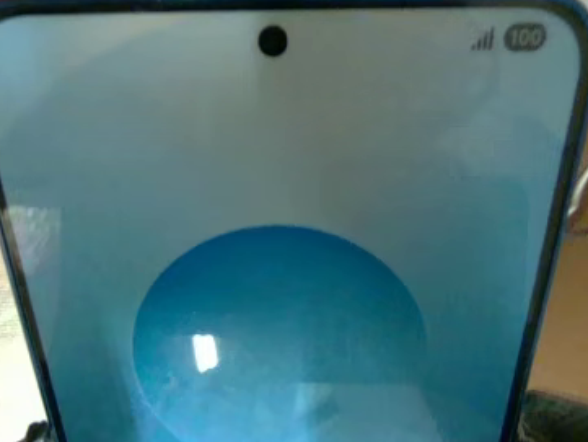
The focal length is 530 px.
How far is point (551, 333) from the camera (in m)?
0.855
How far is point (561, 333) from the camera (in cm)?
84.4
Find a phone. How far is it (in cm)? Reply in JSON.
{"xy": [277, 159], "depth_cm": 7.0}
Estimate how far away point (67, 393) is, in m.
0.086
